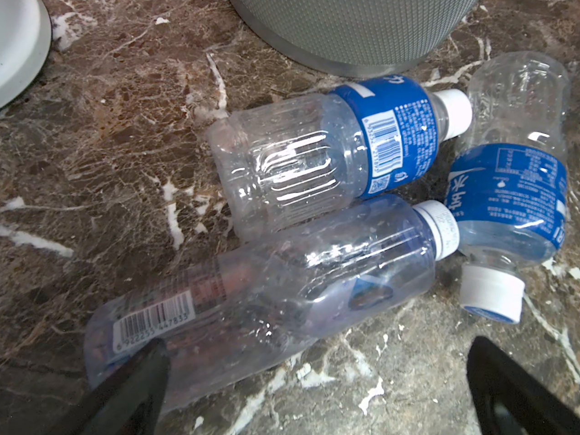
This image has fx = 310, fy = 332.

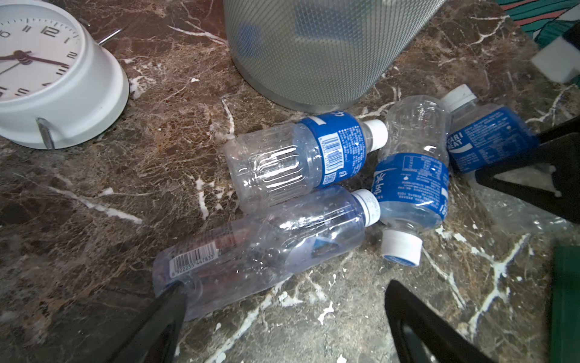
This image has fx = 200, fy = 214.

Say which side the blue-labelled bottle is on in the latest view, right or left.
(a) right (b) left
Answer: (a) right
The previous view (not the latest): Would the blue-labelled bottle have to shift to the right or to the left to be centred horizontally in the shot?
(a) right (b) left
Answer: (b) left
